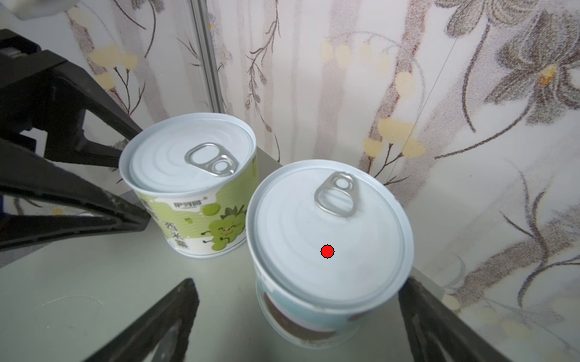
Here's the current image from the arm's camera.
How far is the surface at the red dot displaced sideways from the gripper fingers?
13mm right.
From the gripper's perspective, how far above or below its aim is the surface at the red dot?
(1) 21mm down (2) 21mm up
2
